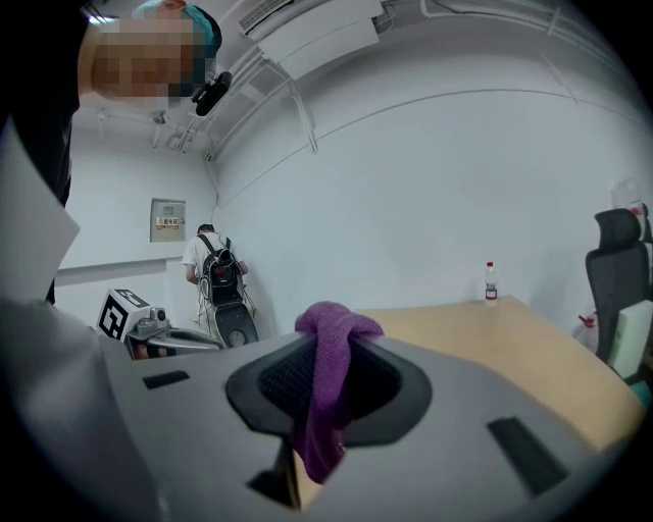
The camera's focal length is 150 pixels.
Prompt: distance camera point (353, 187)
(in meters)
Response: 1.019 m.

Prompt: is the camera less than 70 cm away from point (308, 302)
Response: No.

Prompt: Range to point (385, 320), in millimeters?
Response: 805 mm.

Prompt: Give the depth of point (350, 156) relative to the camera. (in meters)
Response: 1.004 m.

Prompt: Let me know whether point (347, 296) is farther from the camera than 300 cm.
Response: No.

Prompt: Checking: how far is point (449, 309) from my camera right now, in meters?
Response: 0.712 m.

